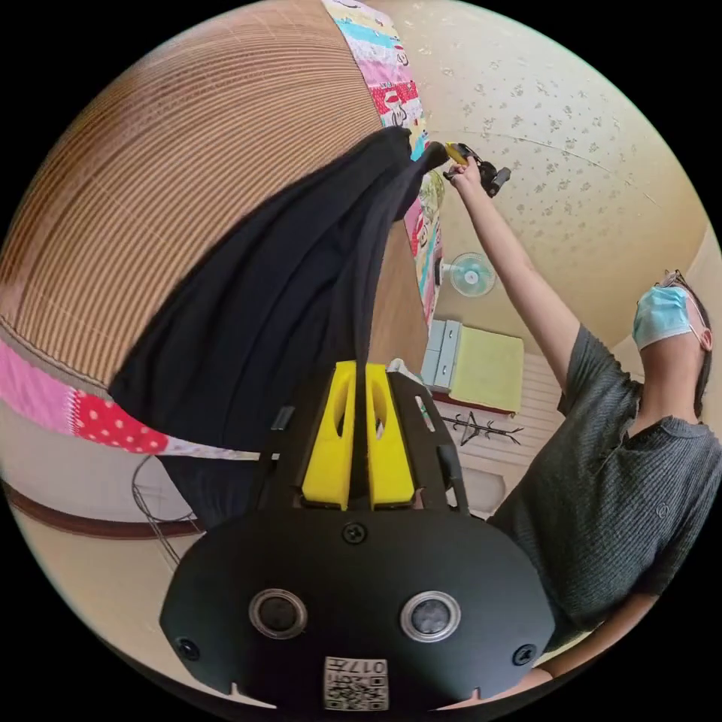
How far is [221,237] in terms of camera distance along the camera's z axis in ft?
0.55

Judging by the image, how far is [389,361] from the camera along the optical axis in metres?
0.86

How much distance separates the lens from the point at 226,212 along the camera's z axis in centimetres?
16.2

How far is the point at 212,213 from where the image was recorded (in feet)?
0.49

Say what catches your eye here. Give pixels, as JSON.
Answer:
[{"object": "striped bamboo mat", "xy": [150, 188]}]

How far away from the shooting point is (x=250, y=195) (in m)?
0.18
